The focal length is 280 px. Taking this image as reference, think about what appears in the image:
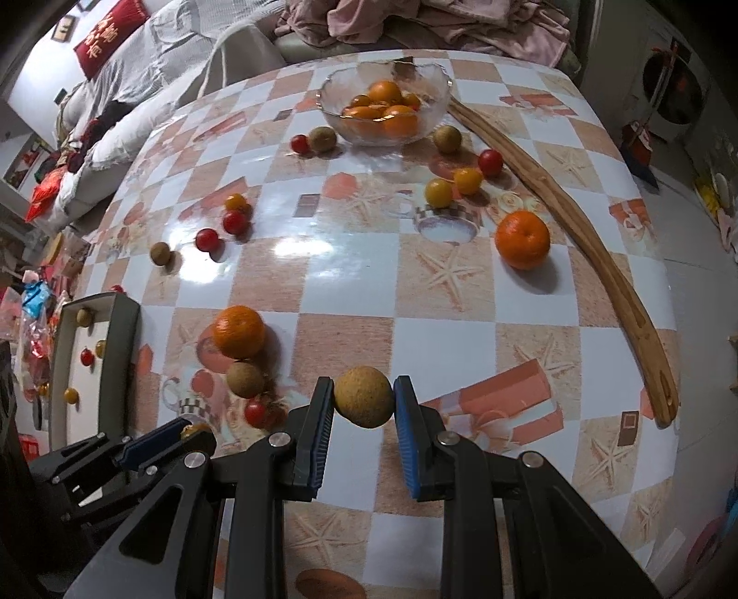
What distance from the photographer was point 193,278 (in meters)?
0.226

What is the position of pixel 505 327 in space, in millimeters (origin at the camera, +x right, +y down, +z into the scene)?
(91, 8, 165)

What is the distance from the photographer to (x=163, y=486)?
5.2 cm

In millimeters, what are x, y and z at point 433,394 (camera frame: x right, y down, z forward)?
(43, 48, 162)

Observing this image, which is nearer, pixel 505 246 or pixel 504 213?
pixel 505 246

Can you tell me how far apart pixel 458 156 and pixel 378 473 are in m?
0.253

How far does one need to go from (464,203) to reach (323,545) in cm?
26.6

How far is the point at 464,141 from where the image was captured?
215 millimetres

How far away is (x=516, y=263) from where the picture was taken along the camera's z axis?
6.32 inches

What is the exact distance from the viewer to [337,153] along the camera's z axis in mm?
236

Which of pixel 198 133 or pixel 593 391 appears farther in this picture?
pixel 198 133

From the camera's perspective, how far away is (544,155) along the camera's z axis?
0.644 feet

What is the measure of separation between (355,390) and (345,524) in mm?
112

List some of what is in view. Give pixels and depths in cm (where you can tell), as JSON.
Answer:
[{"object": "long wooden stick", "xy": [595, 258], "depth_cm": 15.3}, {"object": "glass bowl", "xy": [434, 79]}, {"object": "brown longan", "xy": [365, 396], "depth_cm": 10.7}]

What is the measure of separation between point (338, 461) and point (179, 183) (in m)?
0.366

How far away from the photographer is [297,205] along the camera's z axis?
0.225 meters

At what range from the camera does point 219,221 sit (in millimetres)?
241

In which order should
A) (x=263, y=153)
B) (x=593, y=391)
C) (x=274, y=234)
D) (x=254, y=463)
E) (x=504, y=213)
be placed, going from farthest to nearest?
(x=263, y=153) → (x=274, y=234) → (x=504, y=213) → (x=593, y=391) → (x=254, y=463)
